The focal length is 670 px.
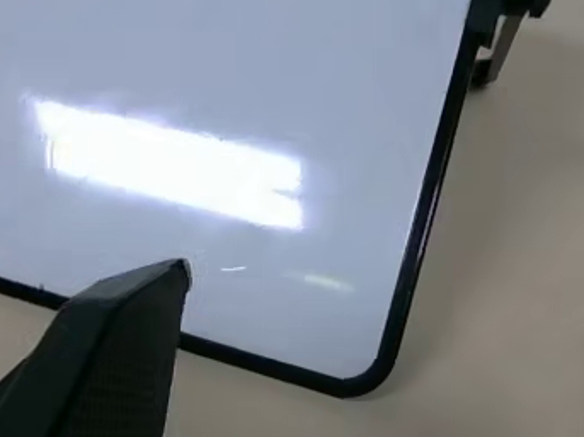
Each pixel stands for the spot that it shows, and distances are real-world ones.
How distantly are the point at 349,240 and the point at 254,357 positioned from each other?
0.04 m

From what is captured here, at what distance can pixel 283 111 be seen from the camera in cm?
19.2

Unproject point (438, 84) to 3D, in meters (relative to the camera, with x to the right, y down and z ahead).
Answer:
(0.041, -0.037, 0.185)

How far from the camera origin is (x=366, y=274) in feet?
0.60

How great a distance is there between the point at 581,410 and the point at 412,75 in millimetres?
112

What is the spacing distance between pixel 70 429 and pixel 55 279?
14.7cm

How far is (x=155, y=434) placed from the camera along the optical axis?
3.54 inches

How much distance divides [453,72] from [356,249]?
0.06m

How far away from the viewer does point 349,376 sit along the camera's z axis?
7.28 inches

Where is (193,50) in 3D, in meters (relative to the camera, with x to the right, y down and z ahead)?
(-0.029, -0.049, 0.199)

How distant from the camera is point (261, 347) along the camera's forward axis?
19.0 cm

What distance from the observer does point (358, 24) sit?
19.1 centimetres

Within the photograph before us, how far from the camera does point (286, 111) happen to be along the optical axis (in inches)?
7.56

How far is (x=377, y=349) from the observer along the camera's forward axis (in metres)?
0.18

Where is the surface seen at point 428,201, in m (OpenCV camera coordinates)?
(0.037, -0.005, 0.182)

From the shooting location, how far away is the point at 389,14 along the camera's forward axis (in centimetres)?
18.9

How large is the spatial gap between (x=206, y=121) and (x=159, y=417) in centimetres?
11.9
